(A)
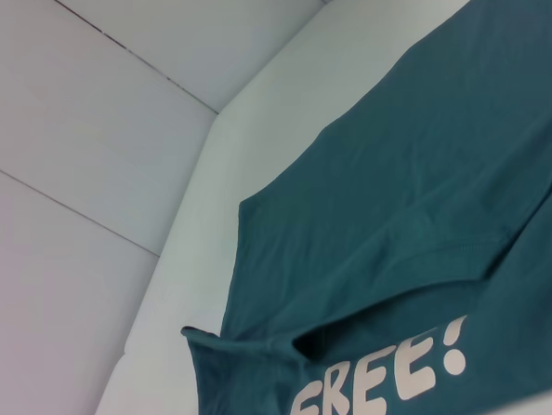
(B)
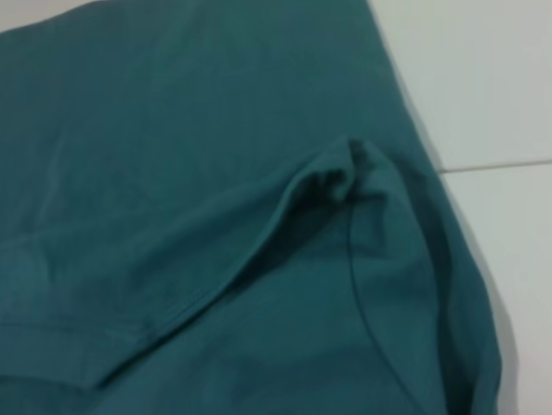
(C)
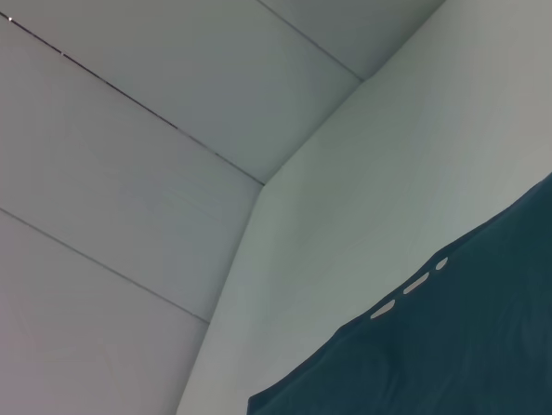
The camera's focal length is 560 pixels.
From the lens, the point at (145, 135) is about 1.183 m away.
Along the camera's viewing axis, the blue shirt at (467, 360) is 0.393 m out.
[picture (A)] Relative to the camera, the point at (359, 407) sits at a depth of 0.381 m.
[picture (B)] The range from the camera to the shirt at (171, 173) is 0.326 m.
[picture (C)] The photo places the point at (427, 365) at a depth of 0.430 m.
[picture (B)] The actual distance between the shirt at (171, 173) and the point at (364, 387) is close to 0.168 m.
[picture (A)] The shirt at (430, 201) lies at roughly 0.440 m from the camera.
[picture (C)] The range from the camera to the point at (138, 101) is 1.189 m.
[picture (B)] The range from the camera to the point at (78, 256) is 0.297 m.
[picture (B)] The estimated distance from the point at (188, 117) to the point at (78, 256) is 0.112 m.
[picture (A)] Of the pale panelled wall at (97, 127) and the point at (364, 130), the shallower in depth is the point at (364, 130).
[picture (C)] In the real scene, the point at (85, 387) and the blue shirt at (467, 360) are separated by 0.678 m, point to point.
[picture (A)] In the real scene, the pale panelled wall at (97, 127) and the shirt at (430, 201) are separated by 0.781 m, point to point.
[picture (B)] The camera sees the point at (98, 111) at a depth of 0.380 m.
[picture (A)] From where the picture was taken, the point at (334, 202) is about 0.575 m away.
